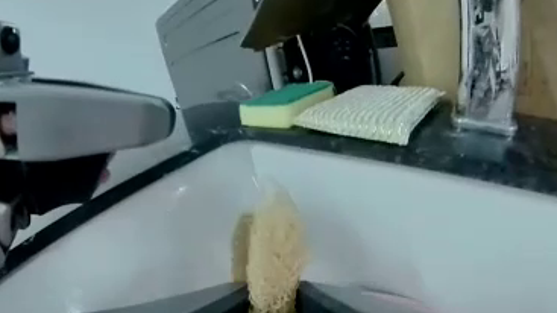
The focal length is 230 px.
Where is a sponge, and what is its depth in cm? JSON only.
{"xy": [273, 110], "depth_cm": 19.8}
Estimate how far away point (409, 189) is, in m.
0.147
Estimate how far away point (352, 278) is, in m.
0.202
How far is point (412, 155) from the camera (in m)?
0.130
